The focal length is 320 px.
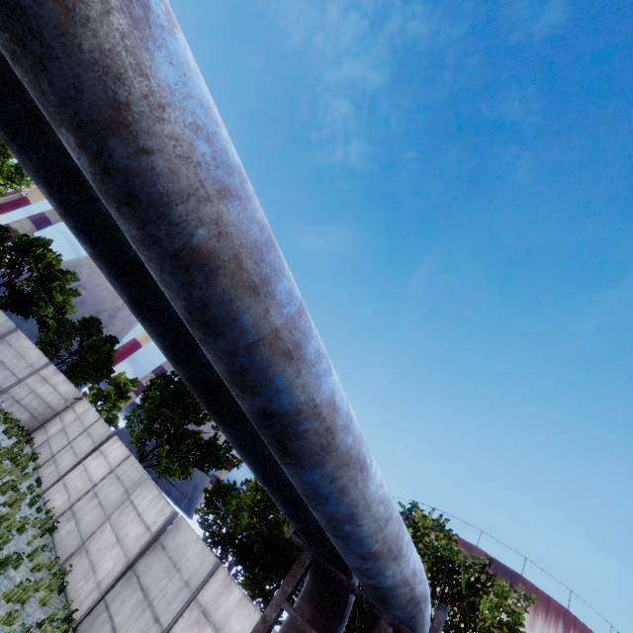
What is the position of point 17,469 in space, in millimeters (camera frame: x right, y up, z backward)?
(-13353, -6820, -14125)

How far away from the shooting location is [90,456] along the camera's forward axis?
1659cm

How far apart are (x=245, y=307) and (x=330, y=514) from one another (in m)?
1.57

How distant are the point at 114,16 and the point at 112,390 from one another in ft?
95.2

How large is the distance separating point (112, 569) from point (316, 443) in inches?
525

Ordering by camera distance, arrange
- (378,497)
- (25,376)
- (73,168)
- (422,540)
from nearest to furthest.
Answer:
(73,168) → (378,497) → (422,540) → (25,376)

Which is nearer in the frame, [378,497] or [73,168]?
[73,168]

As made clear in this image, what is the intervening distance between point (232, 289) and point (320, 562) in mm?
3425

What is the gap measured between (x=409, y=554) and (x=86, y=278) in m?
96.5

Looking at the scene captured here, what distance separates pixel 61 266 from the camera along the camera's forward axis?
259ft

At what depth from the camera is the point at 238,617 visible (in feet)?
26.3

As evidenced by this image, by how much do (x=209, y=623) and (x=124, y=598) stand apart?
3374 mm

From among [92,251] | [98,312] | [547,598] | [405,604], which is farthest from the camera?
[98,312]

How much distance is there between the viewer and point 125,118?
1.03 m

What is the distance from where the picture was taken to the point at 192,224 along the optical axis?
1.19 meters

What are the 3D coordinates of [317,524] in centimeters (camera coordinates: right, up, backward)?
(1, -205, -311)

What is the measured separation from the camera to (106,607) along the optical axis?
9492mm

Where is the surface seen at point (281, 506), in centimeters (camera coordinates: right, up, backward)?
(-33, -181, -300)

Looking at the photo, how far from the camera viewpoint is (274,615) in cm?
312

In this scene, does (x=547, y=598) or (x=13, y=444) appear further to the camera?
(x=547, y=598)

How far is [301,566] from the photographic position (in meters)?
3.40

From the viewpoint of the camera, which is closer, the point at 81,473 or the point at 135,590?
the point at 135,590

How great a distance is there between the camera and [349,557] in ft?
7.80
